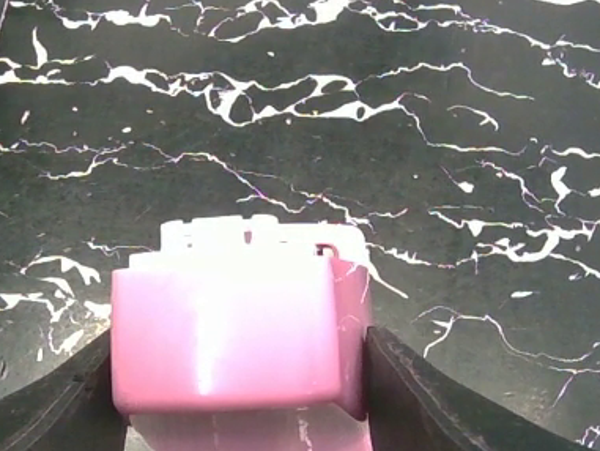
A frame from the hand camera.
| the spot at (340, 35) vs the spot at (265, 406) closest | spot at (265, 406) |
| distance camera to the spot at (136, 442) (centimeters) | 28.0 |
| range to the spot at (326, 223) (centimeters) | 31.1 |
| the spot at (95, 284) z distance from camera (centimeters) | 29.7 |
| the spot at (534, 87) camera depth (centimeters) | 33.7 |
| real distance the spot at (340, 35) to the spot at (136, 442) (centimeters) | 23.3 |
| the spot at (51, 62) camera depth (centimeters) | 32.5 |
